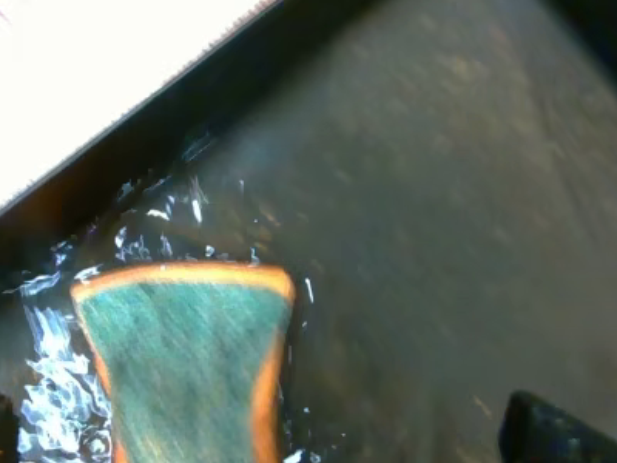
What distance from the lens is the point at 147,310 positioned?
0.133 m

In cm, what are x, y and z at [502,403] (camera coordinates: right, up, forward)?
(6.0, -5.3, 16.0)

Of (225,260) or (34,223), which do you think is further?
(225,260)

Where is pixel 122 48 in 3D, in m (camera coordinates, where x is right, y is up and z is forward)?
(-0.056, 0.056, 0.148)

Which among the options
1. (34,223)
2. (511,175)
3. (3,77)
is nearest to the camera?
(34,223)

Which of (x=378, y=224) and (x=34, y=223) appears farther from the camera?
(x=378, y=224)

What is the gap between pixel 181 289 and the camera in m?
0.136

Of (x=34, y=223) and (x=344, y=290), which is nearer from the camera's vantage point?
(x=34, y=223)

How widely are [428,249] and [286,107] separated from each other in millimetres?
62

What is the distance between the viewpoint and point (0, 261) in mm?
114

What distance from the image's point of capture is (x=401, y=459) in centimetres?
15.2

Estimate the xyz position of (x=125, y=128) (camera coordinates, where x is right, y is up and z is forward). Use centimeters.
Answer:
(-4.1, 2.3, 11.0)

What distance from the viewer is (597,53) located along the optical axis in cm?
17.7

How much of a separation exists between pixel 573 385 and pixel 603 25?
0.116m

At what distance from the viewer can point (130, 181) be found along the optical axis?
0.136 meters

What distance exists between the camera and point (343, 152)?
0.157 m

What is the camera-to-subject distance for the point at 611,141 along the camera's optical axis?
17.6 cm

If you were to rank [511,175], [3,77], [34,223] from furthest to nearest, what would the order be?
[511,175] → [3,77] → [34,223]

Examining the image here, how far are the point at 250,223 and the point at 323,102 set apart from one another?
44 millimetres

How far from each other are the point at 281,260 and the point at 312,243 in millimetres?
11

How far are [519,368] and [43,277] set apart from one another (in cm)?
14.6

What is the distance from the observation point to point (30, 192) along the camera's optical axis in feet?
0.326

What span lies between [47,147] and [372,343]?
112 millimetres
